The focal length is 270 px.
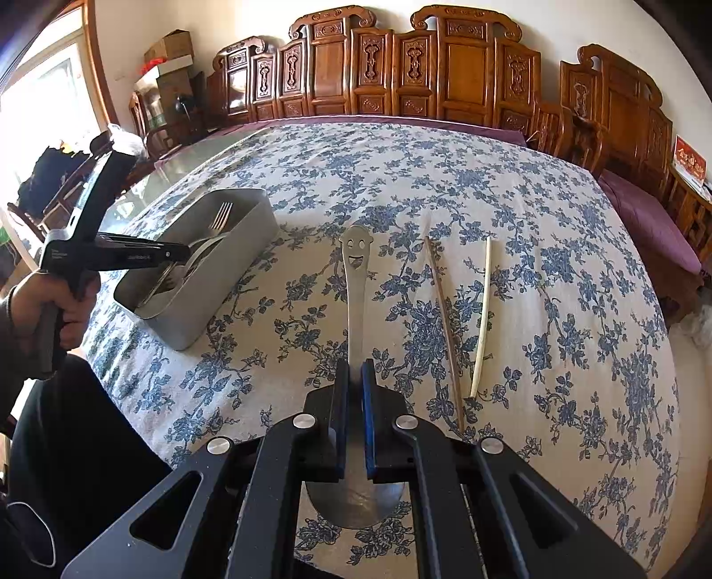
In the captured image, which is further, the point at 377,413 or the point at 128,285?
the point at 128,285

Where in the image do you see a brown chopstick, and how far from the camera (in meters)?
(446, 330), 0.217 meters

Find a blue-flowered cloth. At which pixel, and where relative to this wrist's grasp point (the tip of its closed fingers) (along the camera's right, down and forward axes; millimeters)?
[445, 187], offset (135, -205, 241)

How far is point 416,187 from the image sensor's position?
37.9 cm

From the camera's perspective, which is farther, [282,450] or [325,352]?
[325,352]

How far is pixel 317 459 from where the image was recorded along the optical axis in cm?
6.8

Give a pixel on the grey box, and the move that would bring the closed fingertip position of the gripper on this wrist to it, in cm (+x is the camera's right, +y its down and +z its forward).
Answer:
(240, 263), offset (-12.5, -7.7, 15.2)

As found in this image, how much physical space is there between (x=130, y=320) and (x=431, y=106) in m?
1.371

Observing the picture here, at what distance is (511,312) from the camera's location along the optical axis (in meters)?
0.225

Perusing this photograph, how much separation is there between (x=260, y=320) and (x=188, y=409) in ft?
0.352

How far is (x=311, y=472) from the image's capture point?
0.066 metres

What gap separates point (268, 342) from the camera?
23.1cm

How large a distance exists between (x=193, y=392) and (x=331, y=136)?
0.626 m

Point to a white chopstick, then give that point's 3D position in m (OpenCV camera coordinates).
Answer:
(484, 312), at (0.115, 0.010, 0.223)

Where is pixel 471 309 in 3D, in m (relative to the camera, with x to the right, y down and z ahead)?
(0.106, 0.008, 0.232)

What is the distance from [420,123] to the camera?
0.984m

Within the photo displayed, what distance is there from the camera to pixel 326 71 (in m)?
1.086

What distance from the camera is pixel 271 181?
0.445 metres

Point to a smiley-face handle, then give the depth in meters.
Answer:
(355, 267), 0.139 meters

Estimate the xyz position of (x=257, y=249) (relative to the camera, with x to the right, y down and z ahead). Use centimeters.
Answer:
(-11.3, -6.0, 30.3)

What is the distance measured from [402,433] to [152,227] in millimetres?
559

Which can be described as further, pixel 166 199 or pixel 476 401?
pixel 166 199
